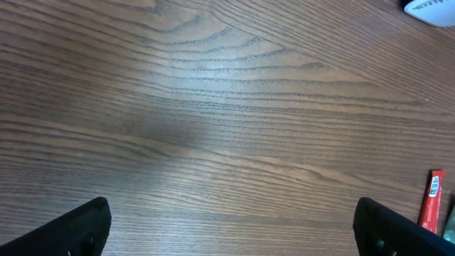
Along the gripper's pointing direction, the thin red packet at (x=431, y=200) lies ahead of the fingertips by 8.4 inches.
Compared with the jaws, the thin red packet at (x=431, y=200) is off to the right.
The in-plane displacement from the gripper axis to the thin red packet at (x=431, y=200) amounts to 13.1 inches to the right and 7.8 inches down.
